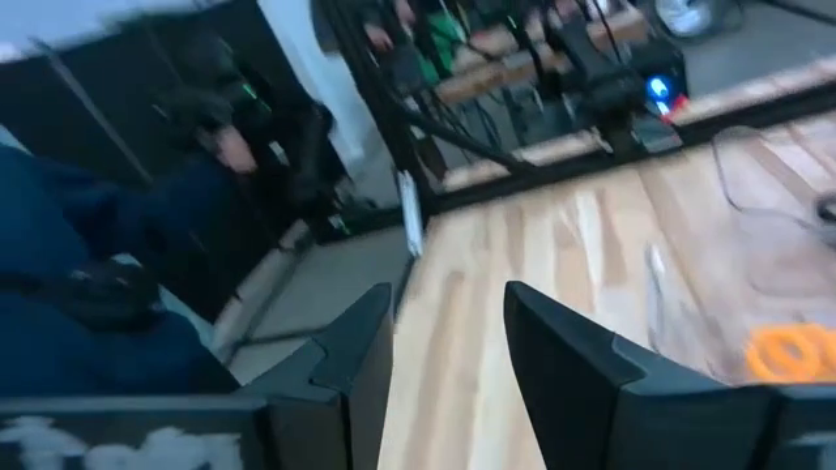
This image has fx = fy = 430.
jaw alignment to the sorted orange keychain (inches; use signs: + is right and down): 12, 6
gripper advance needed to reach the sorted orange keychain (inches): 8
